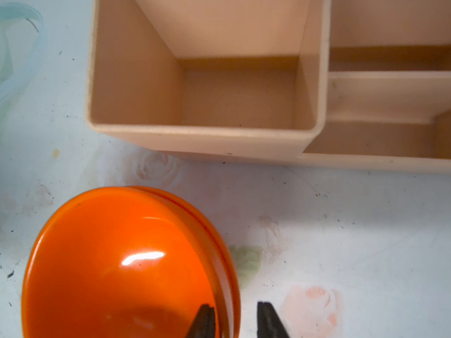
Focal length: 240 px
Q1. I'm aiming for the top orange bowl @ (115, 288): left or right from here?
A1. left

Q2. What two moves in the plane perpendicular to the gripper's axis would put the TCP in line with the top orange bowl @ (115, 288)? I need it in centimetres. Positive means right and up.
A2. -6.3, -2.2

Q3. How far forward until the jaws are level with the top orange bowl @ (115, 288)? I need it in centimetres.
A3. 2.7

